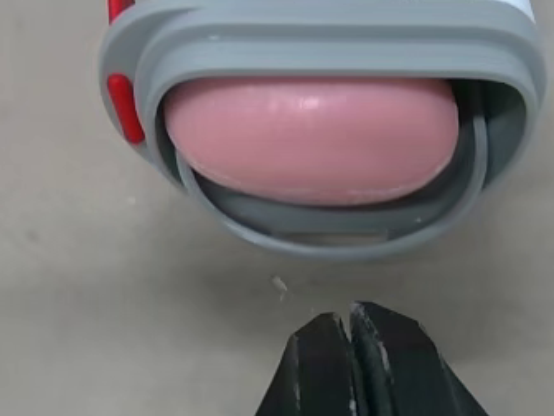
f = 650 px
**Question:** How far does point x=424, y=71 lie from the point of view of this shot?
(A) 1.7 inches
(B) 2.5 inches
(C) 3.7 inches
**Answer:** (C) 3.7 inches

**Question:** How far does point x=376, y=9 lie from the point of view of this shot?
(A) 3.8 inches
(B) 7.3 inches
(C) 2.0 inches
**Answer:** (A) 3.8 inches

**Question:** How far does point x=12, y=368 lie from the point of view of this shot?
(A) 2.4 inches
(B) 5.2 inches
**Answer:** (B) 5.2 inches

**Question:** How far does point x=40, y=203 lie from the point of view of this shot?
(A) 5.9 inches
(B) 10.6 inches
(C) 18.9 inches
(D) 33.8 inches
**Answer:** (A) 5.9 inches

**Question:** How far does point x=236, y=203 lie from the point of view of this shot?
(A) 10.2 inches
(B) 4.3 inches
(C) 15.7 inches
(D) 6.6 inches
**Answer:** (B) 4.3 inches

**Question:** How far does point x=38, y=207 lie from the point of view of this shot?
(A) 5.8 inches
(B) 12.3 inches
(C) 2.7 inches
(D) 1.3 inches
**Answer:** (A) 5.8 inches

